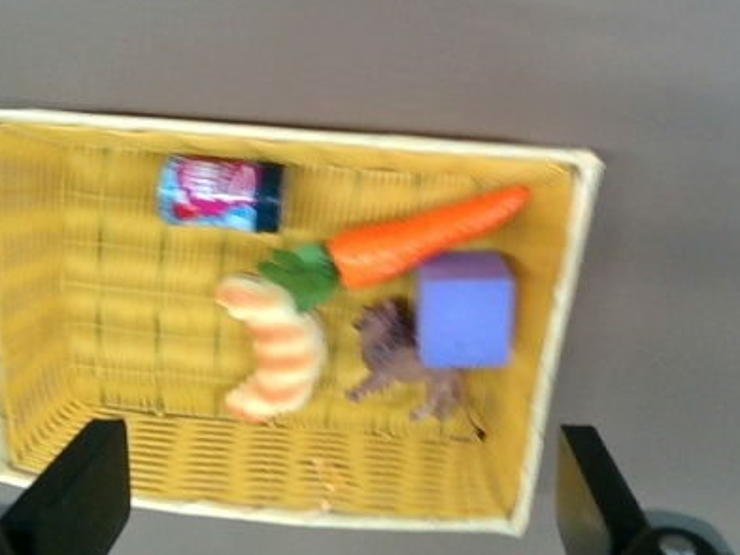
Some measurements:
gripper lateral delta to the striped croissant toy at pixel column 287, row 336 = Left by 6.4 centimeters.
the yellow basket at pixel column 102, row 323 offset from gripper (L/R) = Left by 20.9 centimeters.
the striped croissant toy at pixel column 287, row 336 depth from viewpoint = 51.4 centimeters.
